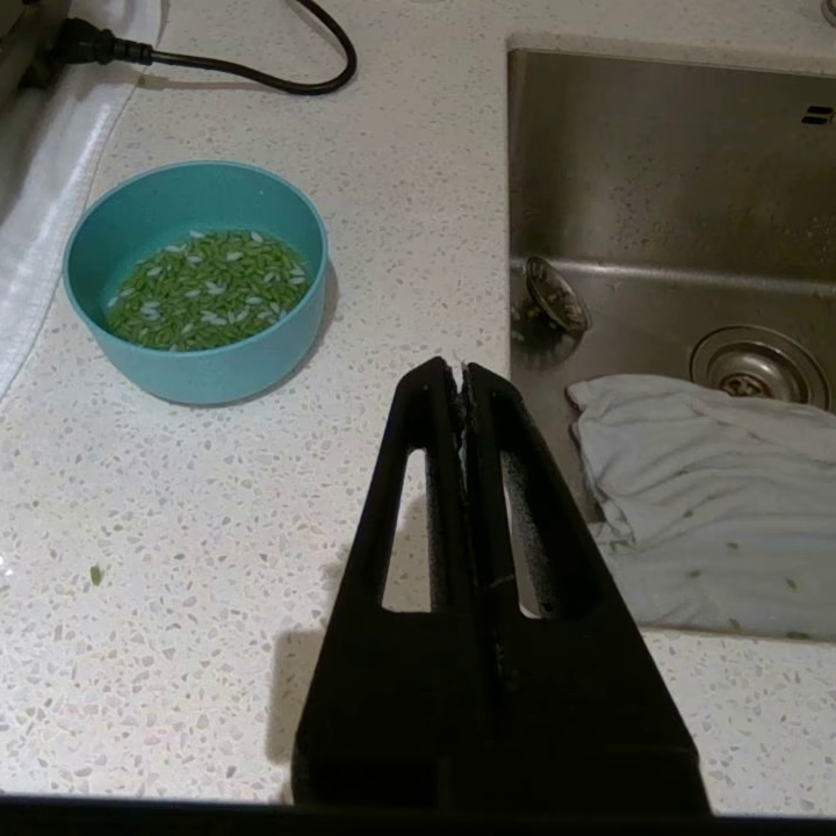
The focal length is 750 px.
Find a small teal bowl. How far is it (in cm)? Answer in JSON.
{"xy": [204, 195], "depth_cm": 35.8}
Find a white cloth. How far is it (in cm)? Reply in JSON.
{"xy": [798, 526], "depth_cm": 55.2}
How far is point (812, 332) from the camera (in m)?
0.638
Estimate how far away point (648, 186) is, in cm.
58.1
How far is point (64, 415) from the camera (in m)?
0.343
